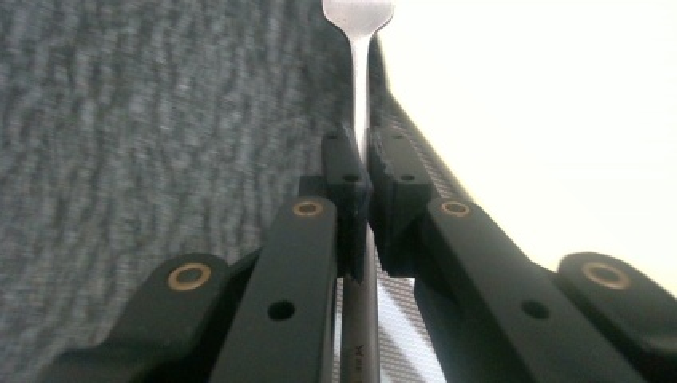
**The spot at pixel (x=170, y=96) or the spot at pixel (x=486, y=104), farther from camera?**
the spot at pixel (x=486, y=104)

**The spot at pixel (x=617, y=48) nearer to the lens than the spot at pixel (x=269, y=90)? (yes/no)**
no

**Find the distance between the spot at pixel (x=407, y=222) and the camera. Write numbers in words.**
nine centimetres

